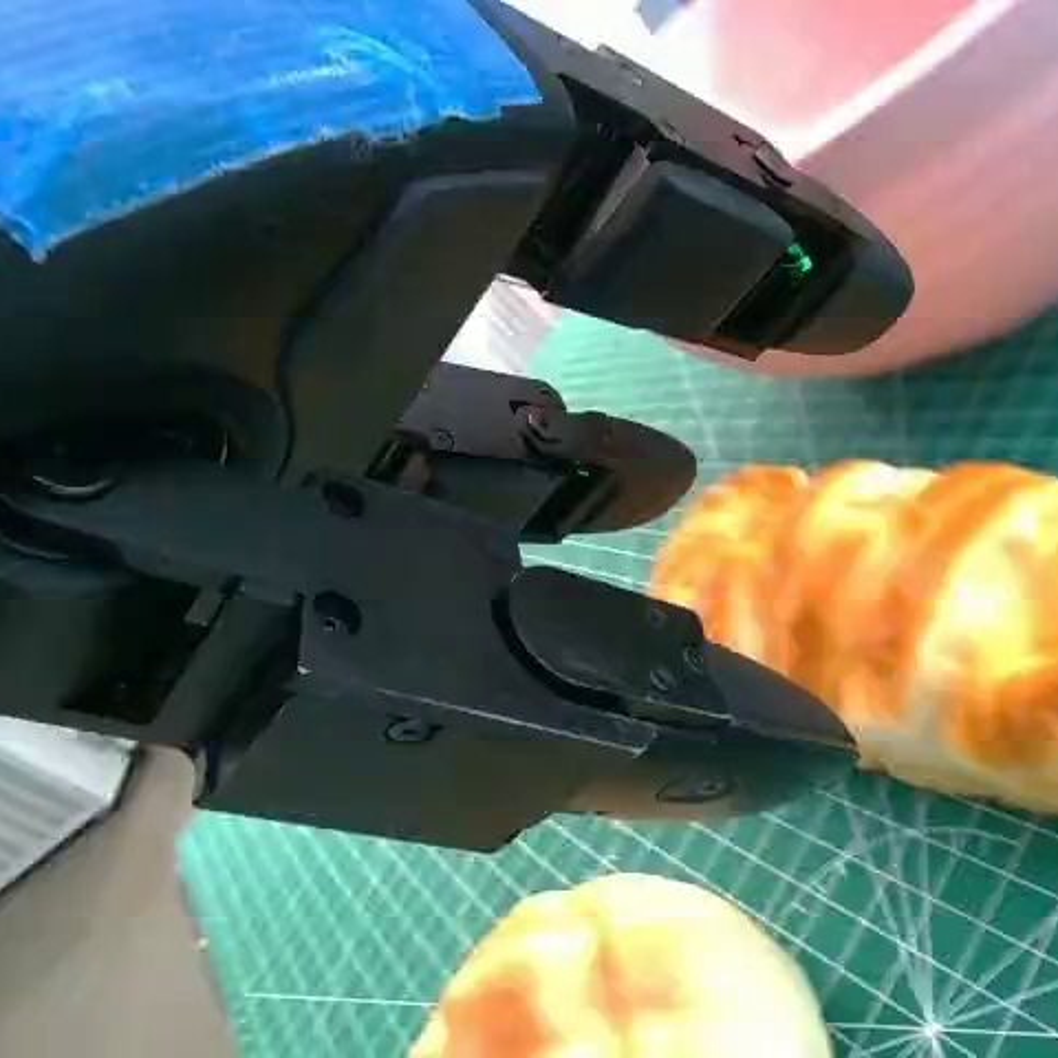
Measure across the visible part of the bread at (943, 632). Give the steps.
Actual span ~ 5.5 cm
Edges: (941, 789), (946, 470)
Apparent span = sqrt((946 - 941)**2 + (789 - 470)**2) = 319 px
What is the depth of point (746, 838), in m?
0.189
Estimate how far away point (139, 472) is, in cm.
6.3
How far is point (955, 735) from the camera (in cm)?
13.7
